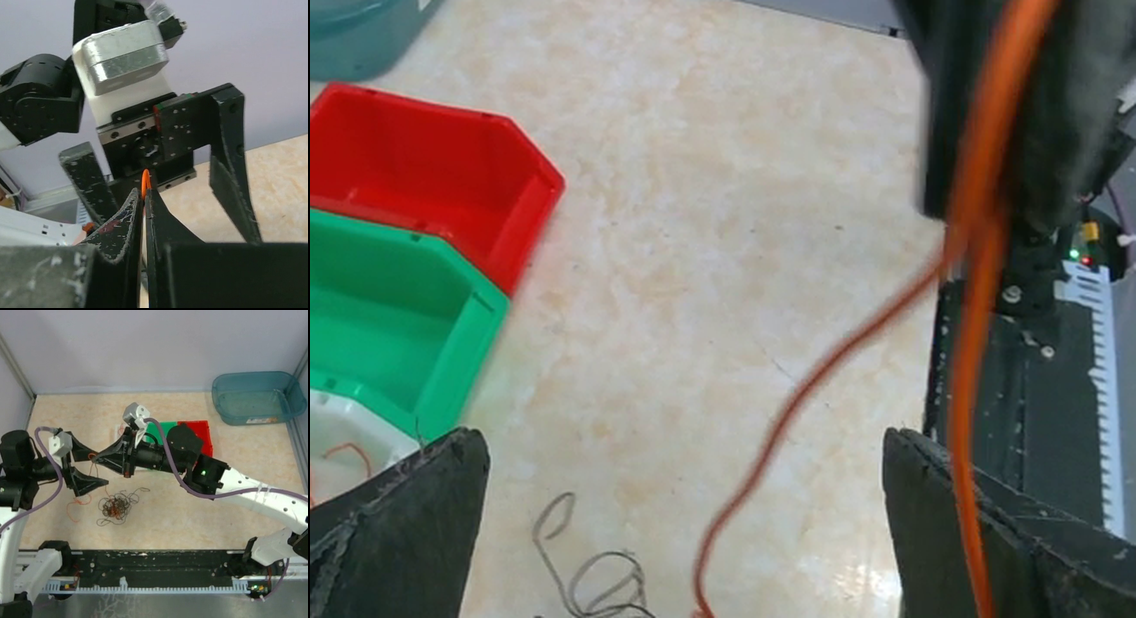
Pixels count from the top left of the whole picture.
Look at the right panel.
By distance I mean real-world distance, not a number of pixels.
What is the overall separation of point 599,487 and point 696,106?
0.378m

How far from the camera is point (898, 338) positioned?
563 millimetres

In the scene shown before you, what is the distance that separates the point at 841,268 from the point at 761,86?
22.3cm

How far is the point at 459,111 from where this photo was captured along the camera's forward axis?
0.539 m

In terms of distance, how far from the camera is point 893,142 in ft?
2.271

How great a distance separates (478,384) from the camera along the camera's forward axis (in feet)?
1.634

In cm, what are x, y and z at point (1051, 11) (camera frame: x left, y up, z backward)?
(-2.7, 2.5, -6.5)

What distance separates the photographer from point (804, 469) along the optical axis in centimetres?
49.1

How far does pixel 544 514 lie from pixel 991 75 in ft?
1.421

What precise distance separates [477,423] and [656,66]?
15.73 inches

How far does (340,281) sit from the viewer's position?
1.662 feet

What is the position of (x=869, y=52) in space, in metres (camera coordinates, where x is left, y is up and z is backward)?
(-0.145, 0.255, -0.770)

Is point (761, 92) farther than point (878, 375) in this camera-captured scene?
Yes

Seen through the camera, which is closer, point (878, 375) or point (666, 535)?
point (666, 535)

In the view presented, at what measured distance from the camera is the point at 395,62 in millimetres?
677

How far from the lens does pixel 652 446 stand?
1.601 feet

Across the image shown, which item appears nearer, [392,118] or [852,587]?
[852,587]

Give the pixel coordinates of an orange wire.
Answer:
(975,196)
